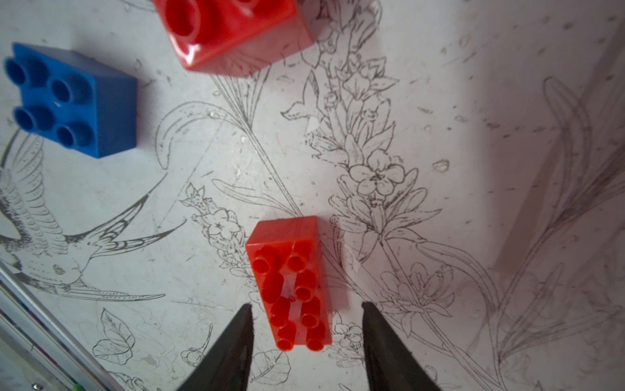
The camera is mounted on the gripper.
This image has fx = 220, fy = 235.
Q: can u tell if the short blue brick located at (79, 96) is left or right of gripper
A: Left.
Q: Report the distance the short blue brick located at (79, 96) lies ahead of the fingertips along the gripper's heading.
A: 2.3 centimetres.
Q: Which way and how far, on each of its three axes, should the hand travel to reach the short red studded plastic brick located at (283, 243)?
A: 1.1 centimetres to the left / 2.5 centimetres up / 1.5 centimetres forward.
Q: quick one: wrist camera frame, up or down for the fingers to point at the short blue brick located at (79, 96)
A: Up.
